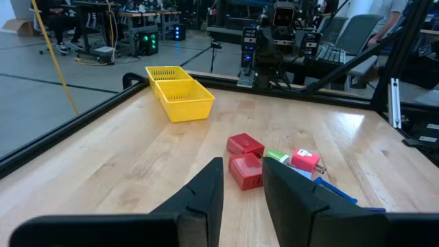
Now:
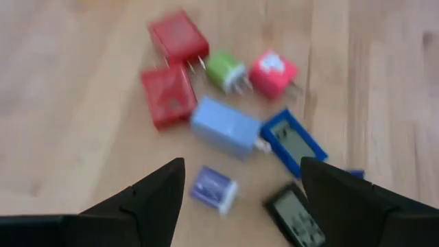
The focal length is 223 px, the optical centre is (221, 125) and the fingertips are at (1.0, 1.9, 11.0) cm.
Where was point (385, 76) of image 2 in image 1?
[371, 168]
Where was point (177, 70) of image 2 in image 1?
[251, 154]
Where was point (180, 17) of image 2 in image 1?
[244, 135]
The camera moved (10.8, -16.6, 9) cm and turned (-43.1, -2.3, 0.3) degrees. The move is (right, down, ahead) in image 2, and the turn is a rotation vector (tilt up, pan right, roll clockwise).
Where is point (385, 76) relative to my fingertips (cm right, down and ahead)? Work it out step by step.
In image 1: (371, 168)
Lens distortion: small
Corrected for the turn = (371, 168) rotated by (43.1, 2.3, -0.3) degrees = (411, -18)
Parallax in y = -18 - 76 = -94 px
Pixels from centre = -18 - 125 = -143 px
Depth = (focal length · move down - pixels from centre · move ahead) / parallax = (223 · (-16.6) - (-143) · 9) / (-94) = (-3701.8 - (-1287)) / (-94) = -2414.8 / (-94) = 25.7 cm
Right of the camera ≈ 19.3 cm
Down from the camera ≈ -5.7 cm
From the fingertips = (right, down, depth) - fingertips = (19.3, -5.7, 25.7) - (1.0, 1.9, 11.0) = (18.3, -7.6, 14.7) cm
Between the fingers? no
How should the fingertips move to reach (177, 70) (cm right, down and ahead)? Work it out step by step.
In image 1: (251, 154)
Lens distortion: small
Corrected for the turn = (251, 154) rotated by (43.1, 2.3, -0.3) degrees = (268, -36)
Parallax in y = -36 - 70 = -106 px
Pixels from centre = -36 - 125 = -161 px
Depth = (focal length · move down - pixels from centre · move ahead) / parallax = (223 · (-16.6) - (-161) · 9) / (-106) = (-3701.8 - (-1449)) / (-106) = -2252.8 / (-106) = 21.3 cm
Right of the camera = (x - centre x) · depth / focal length = (177 - 221) · 21.3 / 223 = -4.2 cm
Down from the camera = (y - centre y) · depth / focal length = (70 - 125) · 21.3 / 223 = -5.3 cm
From the fingertips = (right, down, depth) - fingertips = (-4.2, -5.3, 21.3) - (1.0, 1.9, 11.0) = (-5.2, -7.2, 10.3) cm
Between the fingers? no
